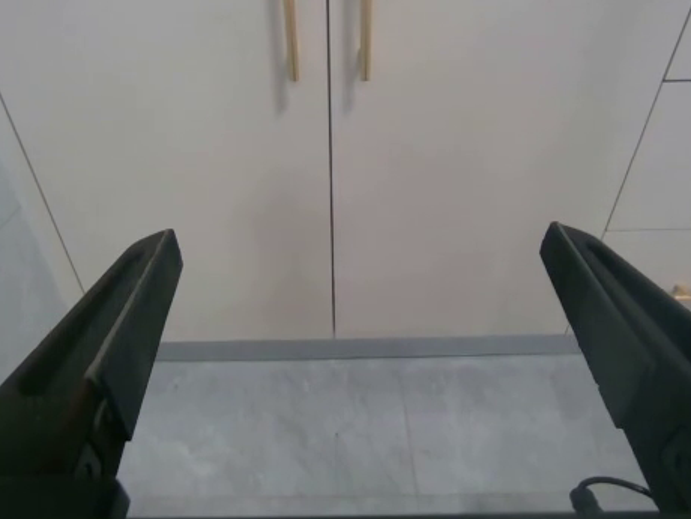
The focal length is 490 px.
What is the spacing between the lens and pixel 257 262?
76.2 cm

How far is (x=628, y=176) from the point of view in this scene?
2.263 feet

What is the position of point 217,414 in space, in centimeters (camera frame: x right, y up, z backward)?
(-24.3, -29.2, -90.2)

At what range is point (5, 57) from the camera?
55.1 cm

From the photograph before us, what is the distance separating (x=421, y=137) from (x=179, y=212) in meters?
0.355

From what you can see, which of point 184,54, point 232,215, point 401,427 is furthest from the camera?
point 401,427

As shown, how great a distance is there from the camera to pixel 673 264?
80.1 cm

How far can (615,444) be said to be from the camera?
842 millimetres

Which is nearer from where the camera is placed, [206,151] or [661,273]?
[206,151]

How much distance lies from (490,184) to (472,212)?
0.051 m

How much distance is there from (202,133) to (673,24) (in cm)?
57.3

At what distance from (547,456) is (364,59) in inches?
27.57

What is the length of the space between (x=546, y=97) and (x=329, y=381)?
626 mm

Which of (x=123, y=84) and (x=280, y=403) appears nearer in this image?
(x=123, y=84)

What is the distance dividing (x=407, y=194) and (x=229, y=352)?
51.9cm

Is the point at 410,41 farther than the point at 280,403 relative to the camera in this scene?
No

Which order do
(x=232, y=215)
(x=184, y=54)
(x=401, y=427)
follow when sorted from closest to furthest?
(x=184, y=54)
(x=232, y=215)
(x=401, y=427)

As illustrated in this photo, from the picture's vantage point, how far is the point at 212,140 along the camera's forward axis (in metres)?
0.628

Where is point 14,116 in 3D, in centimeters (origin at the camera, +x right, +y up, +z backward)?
(-41.9, 18.1, -59.5)

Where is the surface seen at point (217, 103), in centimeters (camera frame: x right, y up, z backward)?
(-16.0, 19.3, -59.7)

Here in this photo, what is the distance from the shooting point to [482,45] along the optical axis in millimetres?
569

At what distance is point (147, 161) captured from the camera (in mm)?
642

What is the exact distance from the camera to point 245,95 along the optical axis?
593 millimetres
